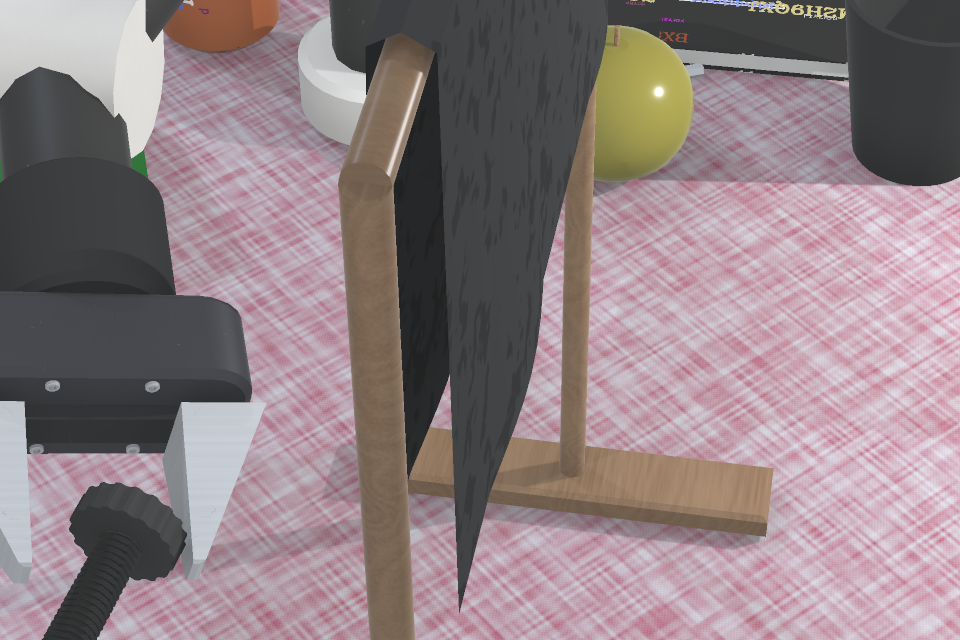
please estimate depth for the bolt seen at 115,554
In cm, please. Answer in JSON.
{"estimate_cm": 75.3}
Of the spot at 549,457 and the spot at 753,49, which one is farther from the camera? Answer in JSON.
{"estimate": "spot at 753,49"}
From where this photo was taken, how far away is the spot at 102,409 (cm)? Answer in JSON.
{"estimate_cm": 78.5}
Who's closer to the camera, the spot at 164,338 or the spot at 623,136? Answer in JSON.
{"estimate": "spot at 164,338"}
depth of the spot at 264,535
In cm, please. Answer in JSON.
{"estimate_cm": 91.3}
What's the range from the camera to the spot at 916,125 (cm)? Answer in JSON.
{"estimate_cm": 103.3}
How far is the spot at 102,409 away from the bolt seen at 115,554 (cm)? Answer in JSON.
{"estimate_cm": 5.7}
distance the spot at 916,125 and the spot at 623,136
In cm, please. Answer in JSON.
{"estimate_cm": 13.3}
